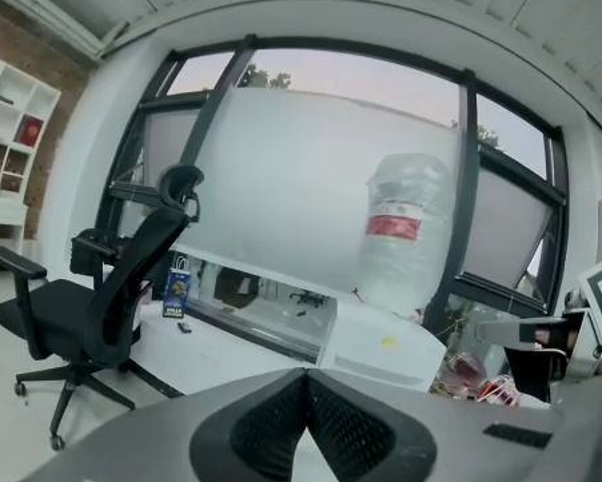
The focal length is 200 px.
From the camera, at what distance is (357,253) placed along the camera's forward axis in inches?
42.35

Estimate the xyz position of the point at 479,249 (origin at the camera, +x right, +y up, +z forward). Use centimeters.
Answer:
(106.2, -1.5, 96.4)

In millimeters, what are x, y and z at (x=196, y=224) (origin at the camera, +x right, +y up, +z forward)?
(-694, 120, 1277)

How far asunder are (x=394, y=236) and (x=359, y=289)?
0.595ft

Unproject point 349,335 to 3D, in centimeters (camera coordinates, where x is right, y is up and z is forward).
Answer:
(11.6, -22.6, 44.0)

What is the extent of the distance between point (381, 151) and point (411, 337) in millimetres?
1043

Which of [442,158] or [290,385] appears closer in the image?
[290,385]

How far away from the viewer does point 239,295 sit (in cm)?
125.3

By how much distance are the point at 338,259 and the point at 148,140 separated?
6.035 feet

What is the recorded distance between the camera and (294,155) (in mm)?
1191

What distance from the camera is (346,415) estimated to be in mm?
64

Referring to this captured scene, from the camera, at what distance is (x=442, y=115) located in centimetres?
106.5

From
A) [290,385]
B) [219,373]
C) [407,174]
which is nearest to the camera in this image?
[290,385]

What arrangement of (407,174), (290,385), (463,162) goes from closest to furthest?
(290,385), (407,174), (463,162)

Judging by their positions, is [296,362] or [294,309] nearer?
[296,362]

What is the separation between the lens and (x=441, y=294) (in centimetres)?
88.3

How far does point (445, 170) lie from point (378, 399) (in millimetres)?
631

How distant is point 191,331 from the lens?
94.9 centimetres

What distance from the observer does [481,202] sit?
0.982m

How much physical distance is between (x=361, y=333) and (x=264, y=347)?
79.7cm

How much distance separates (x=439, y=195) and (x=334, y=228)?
66.7 cm

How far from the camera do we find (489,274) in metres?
0.947

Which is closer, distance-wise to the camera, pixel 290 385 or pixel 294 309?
pixel 290 385
